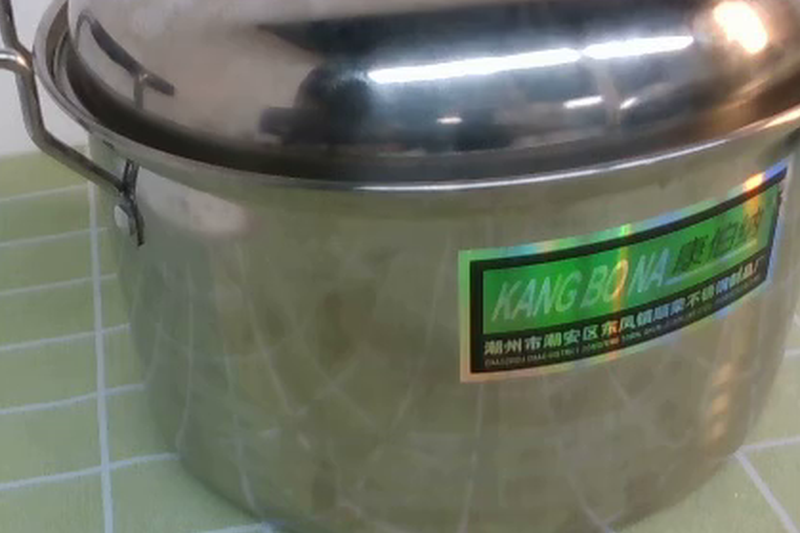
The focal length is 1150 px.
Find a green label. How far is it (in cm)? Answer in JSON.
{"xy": [627, 272], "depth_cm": 26.3}
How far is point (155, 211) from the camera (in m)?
0.293
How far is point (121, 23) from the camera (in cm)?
29.0
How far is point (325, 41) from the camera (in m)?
0.254
